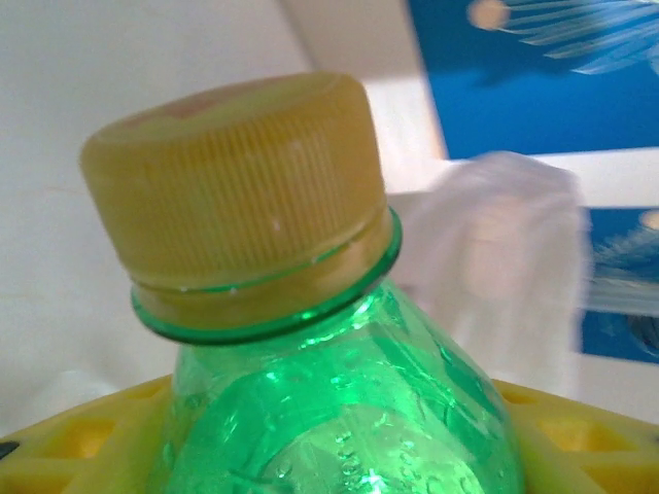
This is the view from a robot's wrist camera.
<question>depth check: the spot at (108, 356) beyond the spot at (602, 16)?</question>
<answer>no</answer>
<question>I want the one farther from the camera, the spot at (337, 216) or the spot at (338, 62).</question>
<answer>spot at (338, 62)</answer>
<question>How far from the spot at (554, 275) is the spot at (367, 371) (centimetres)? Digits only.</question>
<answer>17</answer>
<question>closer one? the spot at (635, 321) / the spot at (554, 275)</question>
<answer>spot at (554, 275)</answer>
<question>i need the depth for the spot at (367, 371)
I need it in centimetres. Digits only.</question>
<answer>7</answer>
